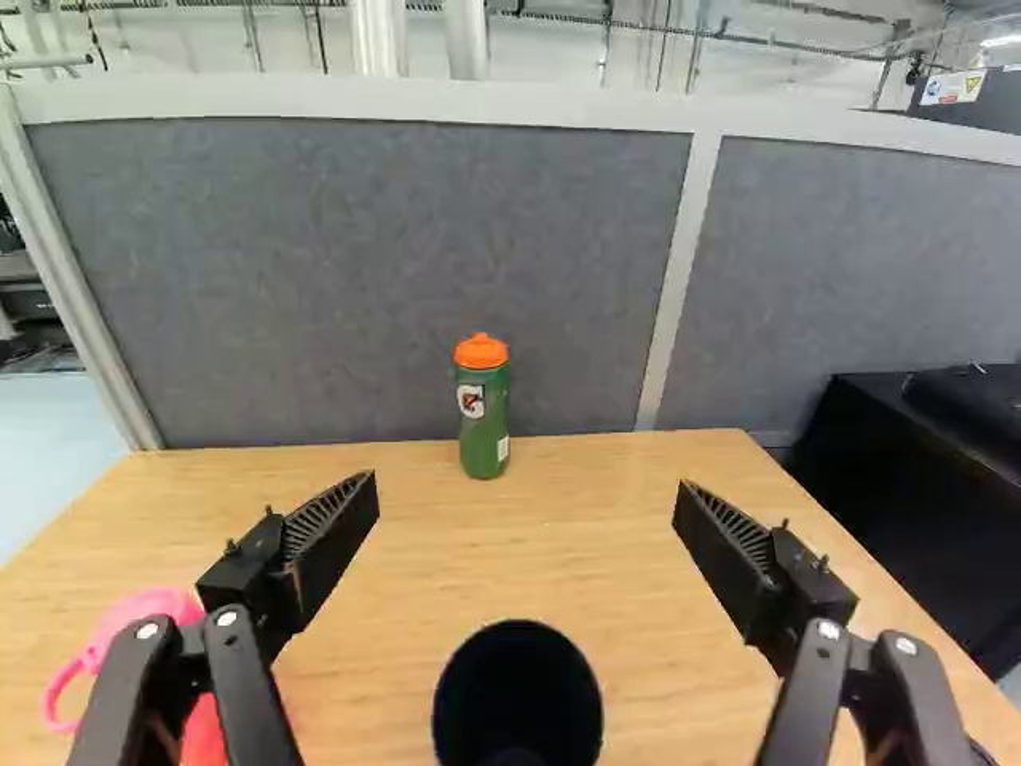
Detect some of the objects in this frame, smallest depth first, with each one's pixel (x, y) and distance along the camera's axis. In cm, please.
- pink plastic object: [201, 744], 23.3 cm
- black cup: [517, 693], 25.4 cm
- green gatorade bottle: [480, 359], 48.2 cm

